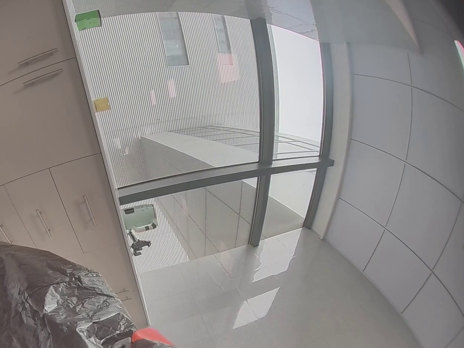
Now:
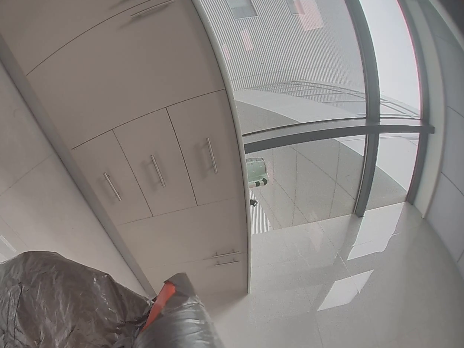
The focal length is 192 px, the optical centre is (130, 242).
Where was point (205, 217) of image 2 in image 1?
[92, 262]
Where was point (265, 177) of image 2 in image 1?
[154, 221]
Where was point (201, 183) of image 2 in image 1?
[84, 233]
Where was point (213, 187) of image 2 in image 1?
[95, 236]
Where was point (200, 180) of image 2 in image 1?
[82, 231]
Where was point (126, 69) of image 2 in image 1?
[16, 132]
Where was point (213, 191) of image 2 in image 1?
[95, 240]
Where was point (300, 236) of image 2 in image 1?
[198, 269]
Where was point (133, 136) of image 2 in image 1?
[21, 192]
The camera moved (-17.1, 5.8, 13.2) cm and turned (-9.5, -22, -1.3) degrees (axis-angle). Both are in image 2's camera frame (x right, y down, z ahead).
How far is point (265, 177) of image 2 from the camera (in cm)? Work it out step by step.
In image 1: (154, 221)
Lens distortion: too large to triangulate
Depth by eye ≈ 96.2 cm
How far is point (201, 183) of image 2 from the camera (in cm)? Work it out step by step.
In image 1: (84, 233)
Lens distortion: too large to triangulate
Depth by eye ≈ 77.5 cm
